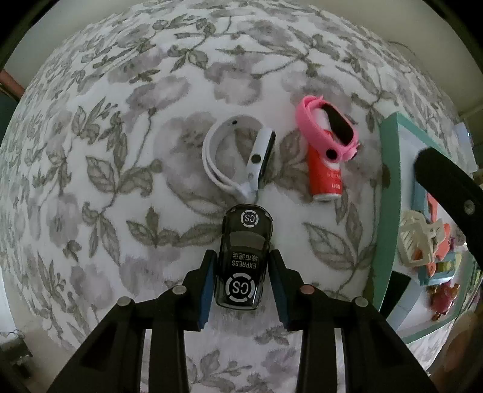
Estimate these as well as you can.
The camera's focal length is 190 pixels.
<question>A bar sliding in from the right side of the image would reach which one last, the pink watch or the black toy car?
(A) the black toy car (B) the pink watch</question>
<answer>(A)</answer>
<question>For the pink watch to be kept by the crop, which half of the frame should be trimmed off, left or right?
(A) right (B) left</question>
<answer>(B)</answer>
